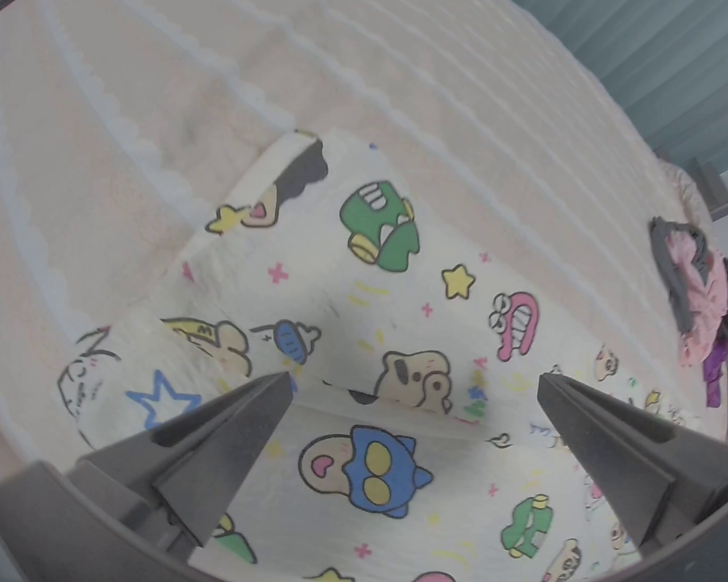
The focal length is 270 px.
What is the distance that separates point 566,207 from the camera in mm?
228

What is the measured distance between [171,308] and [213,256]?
29 mm

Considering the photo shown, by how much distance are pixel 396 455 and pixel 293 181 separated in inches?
5.60

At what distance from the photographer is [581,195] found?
0.25 meters

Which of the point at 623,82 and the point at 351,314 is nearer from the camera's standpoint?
the point at 351,314

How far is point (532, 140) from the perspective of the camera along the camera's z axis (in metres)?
0.24

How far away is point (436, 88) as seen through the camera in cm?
20.5

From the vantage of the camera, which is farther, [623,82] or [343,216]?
[623,82]

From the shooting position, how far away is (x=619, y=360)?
0.20m

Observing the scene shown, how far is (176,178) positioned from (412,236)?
135mm

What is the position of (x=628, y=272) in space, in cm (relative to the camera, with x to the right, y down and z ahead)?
(34.1, -1.1, 25.0)

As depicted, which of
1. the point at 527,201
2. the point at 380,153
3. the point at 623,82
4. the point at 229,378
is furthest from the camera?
the point at 623,82

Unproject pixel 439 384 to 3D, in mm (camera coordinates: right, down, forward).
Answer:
(37, 48, 132)

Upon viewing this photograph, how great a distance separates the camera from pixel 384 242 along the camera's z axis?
14.8 cm

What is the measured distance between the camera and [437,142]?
18.4cm

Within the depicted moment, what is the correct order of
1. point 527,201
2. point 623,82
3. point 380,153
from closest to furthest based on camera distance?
point 380,153
point 527,201
point 623,82

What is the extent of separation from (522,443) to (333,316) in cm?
13.4

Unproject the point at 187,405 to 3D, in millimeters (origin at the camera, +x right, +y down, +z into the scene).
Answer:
(-65, 43, 90)

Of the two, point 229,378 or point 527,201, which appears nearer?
point 229,378

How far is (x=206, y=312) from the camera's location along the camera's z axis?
0.336 ft

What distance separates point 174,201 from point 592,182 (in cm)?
45.3

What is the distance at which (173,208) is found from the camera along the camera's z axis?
4.66 inches

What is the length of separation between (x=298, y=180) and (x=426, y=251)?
0.08 meters
